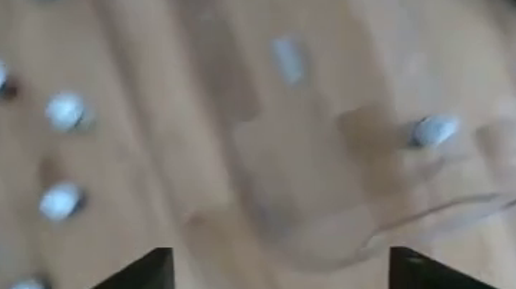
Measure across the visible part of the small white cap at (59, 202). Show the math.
Actual size ≈ 2.6 cm
Endpoints: (46, 216), (76, 186)
Apparent size = √((76 - 46)² + (216 - 186)²) = 42 px
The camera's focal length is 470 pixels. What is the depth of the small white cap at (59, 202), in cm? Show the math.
Distance = focal length · actual size / apparent size = 470 · 2.6 / 42 = 29.1 cm
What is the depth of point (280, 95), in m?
0.325
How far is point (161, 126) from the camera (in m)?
0.319
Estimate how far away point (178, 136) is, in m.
0.319
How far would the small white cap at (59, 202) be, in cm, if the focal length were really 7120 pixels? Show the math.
Distance = focal length · actual size / apparent size = 7120 · 2.6 / 42 = 440.8 cm
